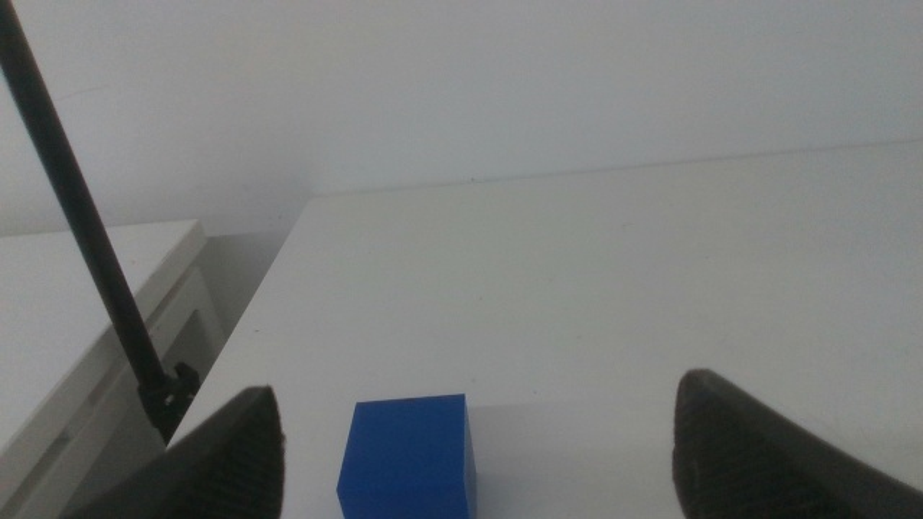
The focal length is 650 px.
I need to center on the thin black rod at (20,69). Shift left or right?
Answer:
Pretty sure it's left.
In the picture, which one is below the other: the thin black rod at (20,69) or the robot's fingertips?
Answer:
In the picture, the robot's fingertips are below the thin black rod at (20,69).
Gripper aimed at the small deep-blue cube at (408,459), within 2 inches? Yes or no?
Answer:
No
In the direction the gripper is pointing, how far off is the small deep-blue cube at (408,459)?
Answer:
I'd say 120 millimeters.
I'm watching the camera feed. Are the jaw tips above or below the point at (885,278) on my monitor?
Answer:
The jaw tips appear below the point at (885,278) in the camera image.
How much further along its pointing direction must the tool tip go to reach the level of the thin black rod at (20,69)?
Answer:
Approximately 292 millimeters.
